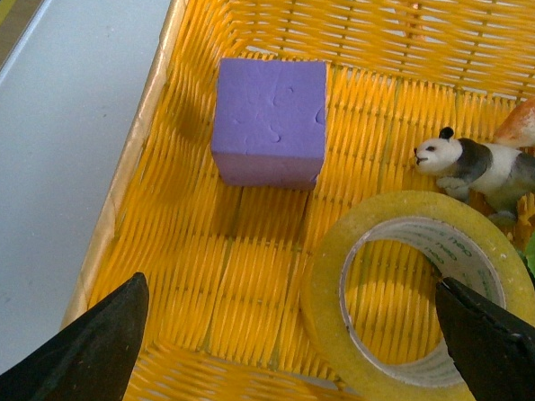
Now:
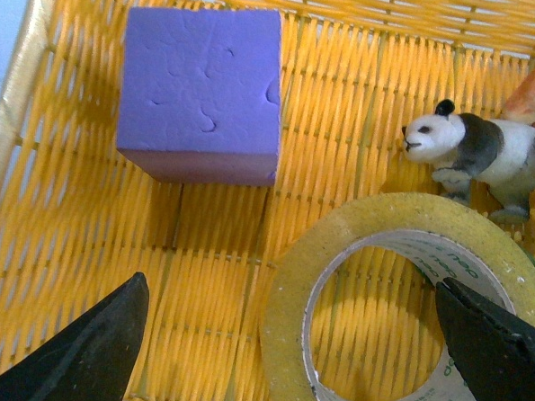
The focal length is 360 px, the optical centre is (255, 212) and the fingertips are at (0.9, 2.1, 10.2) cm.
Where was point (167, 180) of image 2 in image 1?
[233, 183]
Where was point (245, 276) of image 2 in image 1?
[289, 260]
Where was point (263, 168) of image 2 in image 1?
[309, 172]
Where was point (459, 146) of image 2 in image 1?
[458, 161]
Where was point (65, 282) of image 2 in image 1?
[154, 256]
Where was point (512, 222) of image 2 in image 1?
[505, 224]
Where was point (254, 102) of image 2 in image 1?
[308, 123]
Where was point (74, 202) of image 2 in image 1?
[167, 195]
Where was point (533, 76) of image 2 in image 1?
[515, 112]
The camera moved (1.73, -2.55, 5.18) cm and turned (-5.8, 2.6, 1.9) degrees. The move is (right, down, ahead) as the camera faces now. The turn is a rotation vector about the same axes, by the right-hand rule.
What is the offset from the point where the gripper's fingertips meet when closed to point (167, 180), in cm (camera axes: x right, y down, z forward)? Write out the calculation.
In image 1: (233, 183)
Lens distortion: small
Corrected for the turn = (233, 183) rotated by (5.8, -2.6, -1.9) degrees = (215, 147)
Disparity in x = 215 − 167 = 48 px
Pixels from centre = 215 − 255 = -40 px
Depth = (focal length × move right − pixels from centre × move ahead) / disparity = (360 × 1.73 − (-40) × 5.18) / 48 = (622.8 − (-207.2)) / 48 = 830 / 48 = 17.3 cm
Right of the camera = (x − centre x) × depth / focal length = (167 − 255) × 17.3 / 360 = -4.2 cm
Down from the camera = (y − centre y) × depth / focal length = (180 − 212) × 17.3 / 360 = -1.5 cm
Offset = (right, down, depth) − fingertips = (-4.2, -1.5, 17.3) − (0.9, 2.1, 10.2) = (-5.1, -3.6, 7.1) cm
Would closing now pinch that exact spot? no
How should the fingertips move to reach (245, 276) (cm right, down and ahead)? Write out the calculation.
In image 1: (289, 260)
Lens distortion: small
Corrected for the turn = (289, 260) rotated by (5.8, -2.6, -1.9) degrees = (273, 222)
Disparity in y = 222 − 276 = -54 px
Pixels from centre = 222 − 212 = 10 px
Depth = (focal length × move down − pixels from centre × move ahead) / disparity = (360 × (-2.55) − 10 × 5.18) / (-54) = (-918 − 51.8) / (-54) = -969.8 / (-54) = 18.0 cm
Right of the camera = (x − centre x) × depth / focal length = (245 − 255) × 18.0 / 360 = -0.5 cm
Down from the camera = (y − centre y) × depth / focal length = (276 − 212) × 18.0 / 360 = 3.2 cm
Offset = (right, down, depth) − fingertips = (-0.5, 3.2, 18.0) − (0.9, 2.1, 10.2) = (-1.4, 1.1, 7.8) cm
Would closing now pinch that exact spot? no
